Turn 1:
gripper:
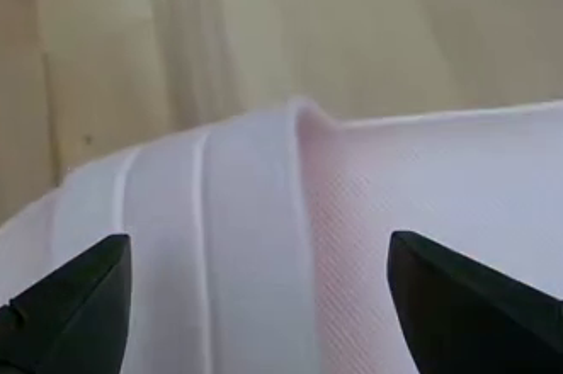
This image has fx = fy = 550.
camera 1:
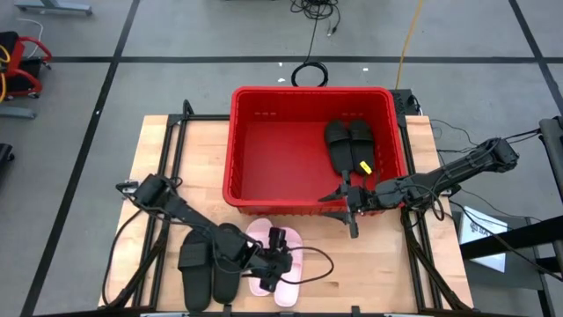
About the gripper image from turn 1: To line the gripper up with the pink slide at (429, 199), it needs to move 51 mm right.
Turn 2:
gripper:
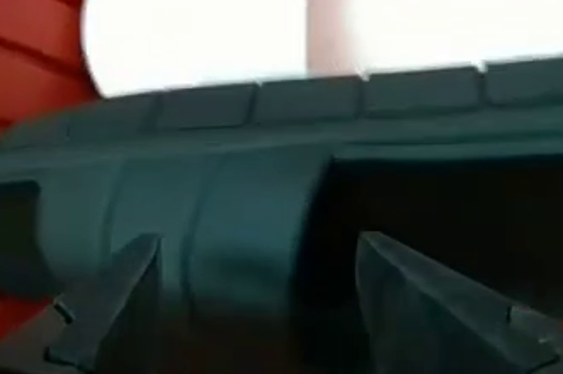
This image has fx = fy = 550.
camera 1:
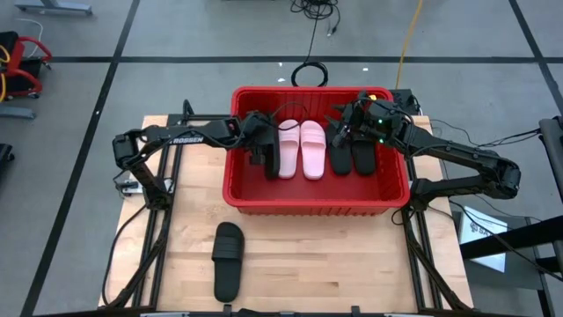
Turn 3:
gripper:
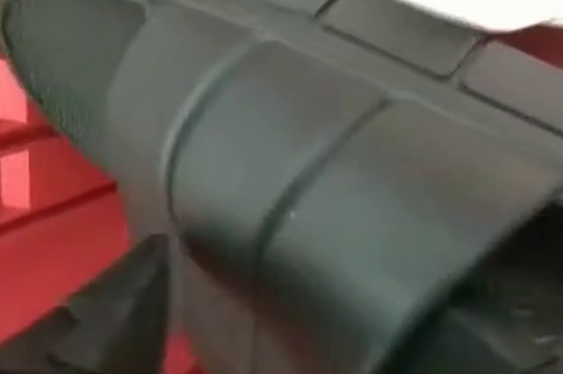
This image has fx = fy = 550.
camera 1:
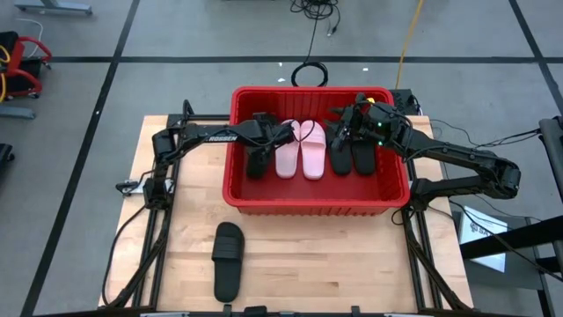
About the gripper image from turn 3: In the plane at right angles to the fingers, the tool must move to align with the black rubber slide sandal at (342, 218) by 9 mm right and 19 mm up.
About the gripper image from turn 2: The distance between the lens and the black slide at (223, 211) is 132 mm.
